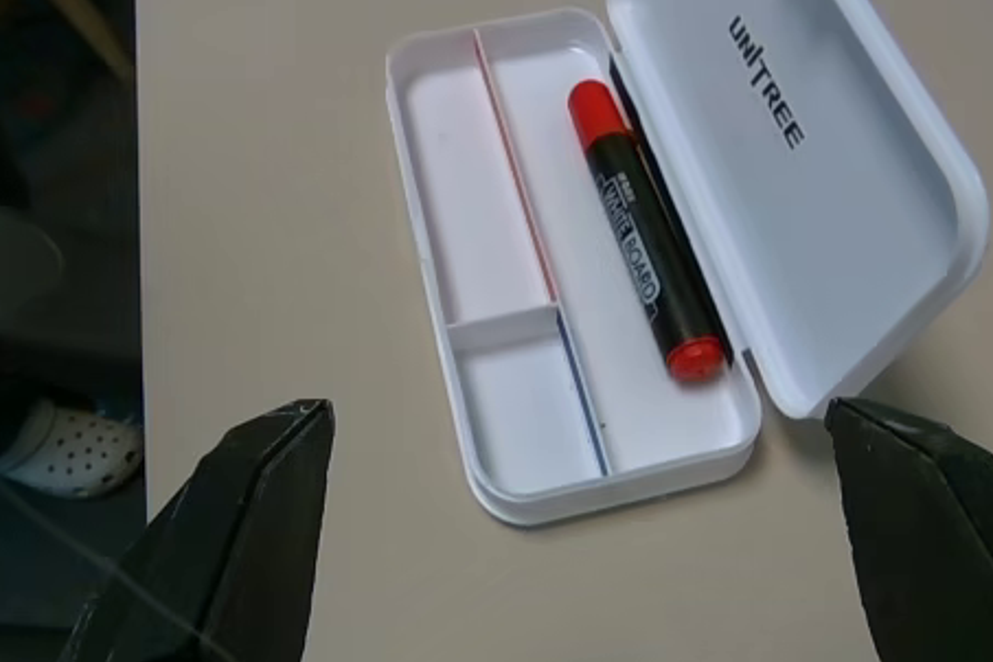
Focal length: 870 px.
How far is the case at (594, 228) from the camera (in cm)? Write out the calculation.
True size ≈ 14.4 cm
Endpoints: (434, 335), (889, 34)
Size in the image = sqrt((889 - 434)^2 + (335 - 34)^2) = 546 px
Depth = focal length * true size / size in the image = 870 * 14.4 / 546 = 22.9 cm
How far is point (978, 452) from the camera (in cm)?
9.6
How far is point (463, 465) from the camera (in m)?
0.253
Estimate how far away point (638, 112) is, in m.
0.302
